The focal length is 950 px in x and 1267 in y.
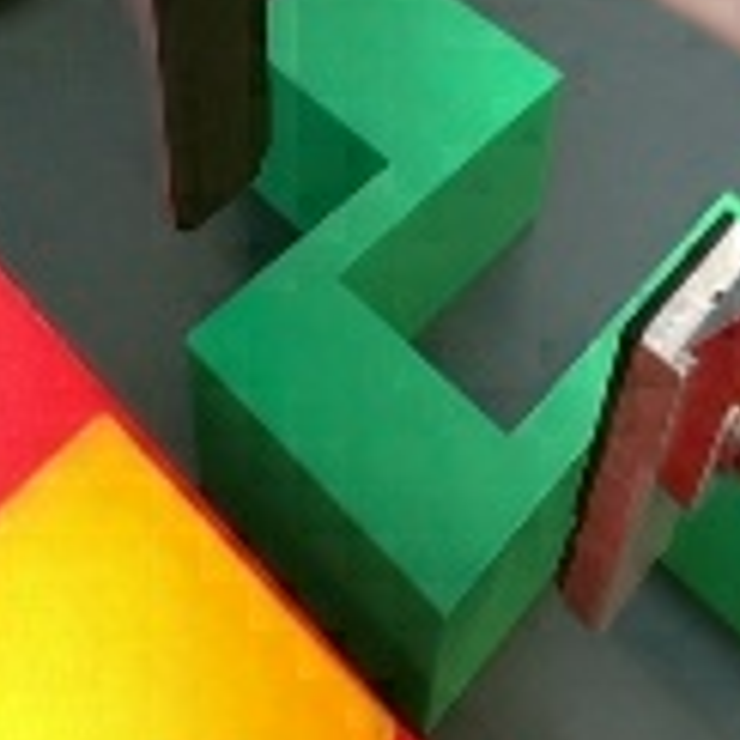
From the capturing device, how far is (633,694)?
0.17 metres

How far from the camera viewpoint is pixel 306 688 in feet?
0.24

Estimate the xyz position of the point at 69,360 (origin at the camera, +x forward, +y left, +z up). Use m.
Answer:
(0.130, 0.041, 0.001)

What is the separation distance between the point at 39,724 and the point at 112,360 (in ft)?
0.45

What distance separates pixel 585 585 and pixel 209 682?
71mm

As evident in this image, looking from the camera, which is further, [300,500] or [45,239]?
[45,239]

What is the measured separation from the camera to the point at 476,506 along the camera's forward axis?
152 mm

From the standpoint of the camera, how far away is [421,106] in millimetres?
209

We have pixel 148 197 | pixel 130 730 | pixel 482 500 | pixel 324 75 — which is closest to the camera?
pixel 130 730

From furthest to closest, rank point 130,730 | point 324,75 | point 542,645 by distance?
point 324,75 → point 542,645 → point 130,730

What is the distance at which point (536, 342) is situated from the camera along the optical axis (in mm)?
215

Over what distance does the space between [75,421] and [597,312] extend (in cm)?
13.4

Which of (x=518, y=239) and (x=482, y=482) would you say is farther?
(x=518, y=239)

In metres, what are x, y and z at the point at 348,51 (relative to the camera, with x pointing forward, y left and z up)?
(0.217, 0.005, 0.052)

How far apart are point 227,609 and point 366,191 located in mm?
122

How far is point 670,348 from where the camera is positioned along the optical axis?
0.11 metres

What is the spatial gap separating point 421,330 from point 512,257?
1.18 inches

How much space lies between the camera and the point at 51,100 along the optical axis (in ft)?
0.83

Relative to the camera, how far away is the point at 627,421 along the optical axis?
11.5 centimetres

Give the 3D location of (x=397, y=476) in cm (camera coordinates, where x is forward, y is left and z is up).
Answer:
(15.5, -0.4, -1.3)

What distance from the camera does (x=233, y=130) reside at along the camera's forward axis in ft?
0.56

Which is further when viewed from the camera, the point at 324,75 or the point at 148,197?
the point at 148,197

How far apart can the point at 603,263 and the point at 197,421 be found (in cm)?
10.5
